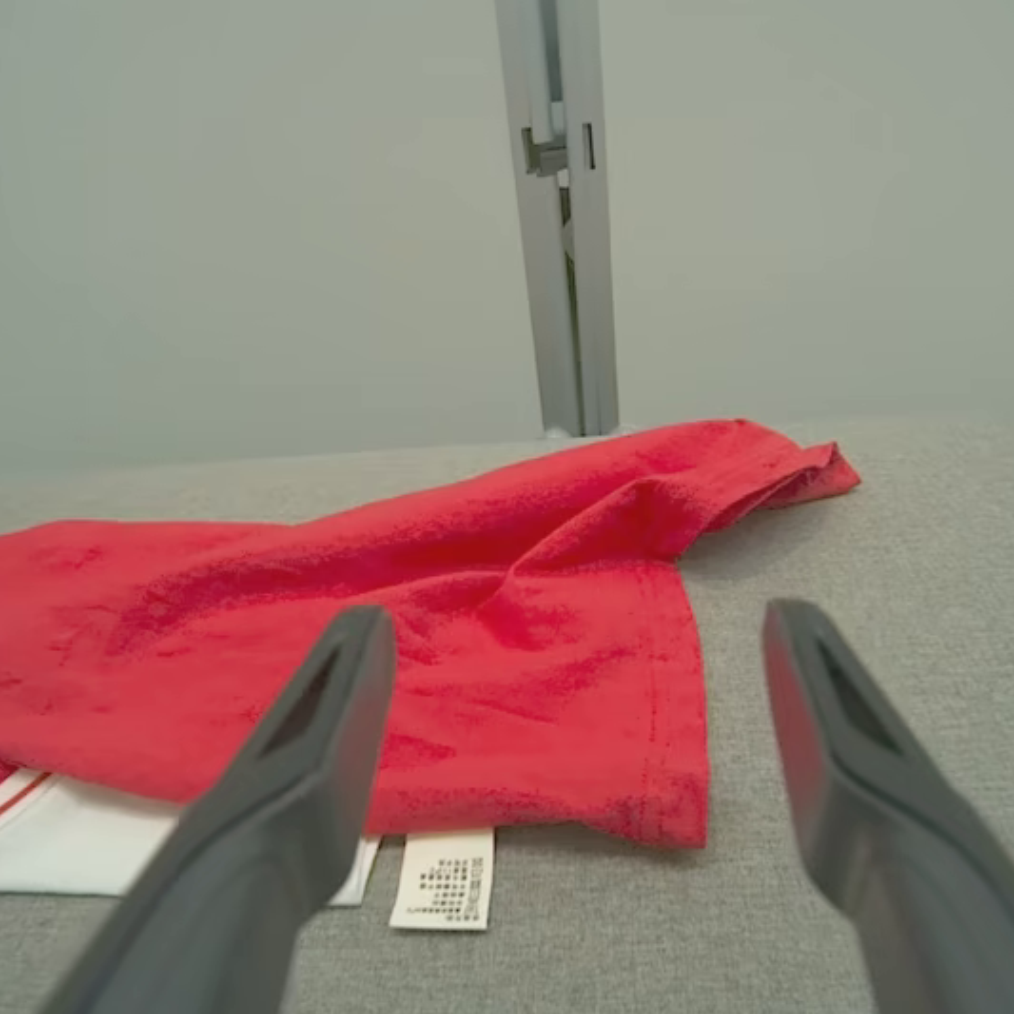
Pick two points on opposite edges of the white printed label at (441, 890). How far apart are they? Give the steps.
Physical size ≈ 2.7 cm
Edge pixels: (441, 834), (441, 929)
Size in pixels = 929 − 834 = 95 px
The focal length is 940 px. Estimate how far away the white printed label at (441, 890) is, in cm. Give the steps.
Distance = focal length × physical size / size in pixels = 940 × 2.7 / 95 = 26.7 cm
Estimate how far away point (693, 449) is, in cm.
39.5
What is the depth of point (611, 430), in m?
0.88
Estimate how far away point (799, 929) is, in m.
0.24
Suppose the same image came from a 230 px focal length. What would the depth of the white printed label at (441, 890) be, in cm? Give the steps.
Distance = focal length × physical size / size in pixels = 230 × 2.7 / 95 = 6.5 cm
